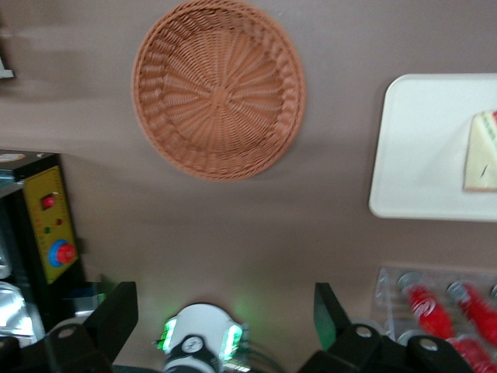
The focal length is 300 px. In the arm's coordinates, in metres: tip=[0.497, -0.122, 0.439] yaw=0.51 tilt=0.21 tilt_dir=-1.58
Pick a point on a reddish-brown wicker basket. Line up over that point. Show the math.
Reddish-brown wicker basket: pixel (220, 85)
Going straight down, the gripper lands at: (266, 141)
Gap right in the picture ≈ -0.084 m
Gap up in the picture ≈ 0.097 m
Picture right, in the arm's axes = (cos(yaw), sin(yaw)) = (cos(0.51), sin(0.51)) = (0.873, 0.488)
Picture up, in the arm's axes = (-sin(yaw), cos(yaw)) = (-0.488, 0.873)
Move = gap right × picture right + gap up × picture up = -0.084 × (0.873, 0.488) + 0.097 × (-0.488, 0.873) = (-0.121, 0.044) m
New position = tip + move = (0.497, -0.122) + (-0.121, 0.044) = (0.376, -0.078) m
Distance to move = √((-0.121)² + 0.044²) = 0.129 m
Lined up already (within 0.02 m)? 0.129 ≥ 0.02, so no
